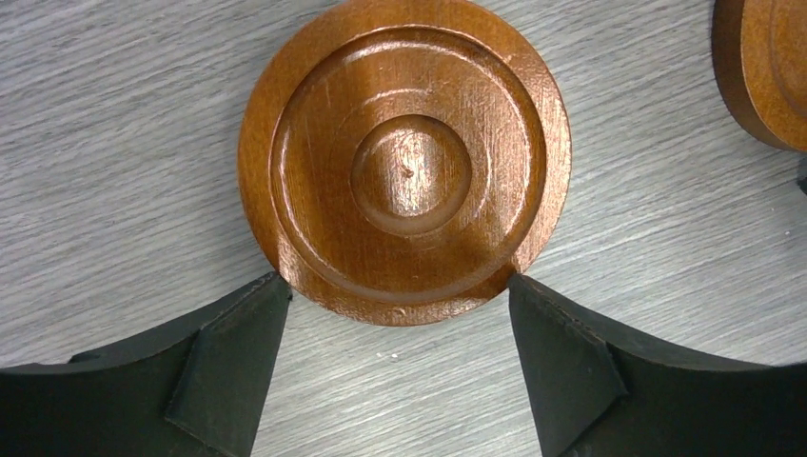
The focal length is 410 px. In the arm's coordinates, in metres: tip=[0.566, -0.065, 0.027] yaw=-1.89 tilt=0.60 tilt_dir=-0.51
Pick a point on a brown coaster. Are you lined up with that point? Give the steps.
Brown coaster: at (404, 147)
Going straight down, the gripper lands at: (396, 280)
Gap right in the picture ~ 0.003 m
Gap up in the picture ~ 0.048 m
Picture right, in the arm's axes = (cos(yaw), sin(yaw)) = (cos(-1.89), sin(-1.89)) = (-0.314, -0.949)
Picture up, in the arm's axes = (-sin(yaw), cos(yaw)) = (0.949, -0.314)
Move = gap right * picture right + gap up * picture up = 0.003 * (-0.314, -0.949) + 0.048 * (0.949, -0.314) = (0.045, -0.018) m
Target = tip + move = (0.566, -0.065) + (0.045, -0.018) = (0.611, -0.083) m
Distance to move = sqrt(0.045**2 + (-0.018)**2) = 0.048 m
Lined up (within 0.02 m)? 0.048 >= 0.02, so no
